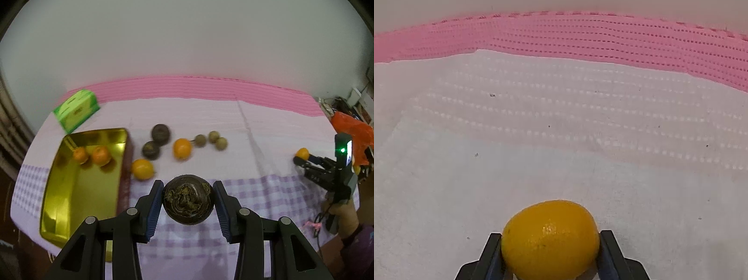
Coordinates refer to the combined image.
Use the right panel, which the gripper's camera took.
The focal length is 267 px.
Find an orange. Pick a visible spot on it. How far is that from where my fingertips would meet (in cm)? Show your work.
Where the fingertips would meet: pixel (552, 245), depth: about 12.9 cm
Orange: pixel (551, 242), depth: about 9.8 cm
Ahead = object depth - fingertip depth = 9.8 - 12.9 = -3.1 cm
Right of the fingertips: about -0.1 cm
Down from the fingertips: about -1.0 cm
Total distance = sqrt(ahead^2 + right^2 + down^2) = sqrt((-3.1)^2 + (-0.1)^2 + (-1.0)^2) = 3.3 cm
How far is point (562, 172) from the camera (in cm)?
15.7
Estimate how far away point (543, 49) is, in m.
0.27
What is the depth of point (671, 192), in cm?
14.3
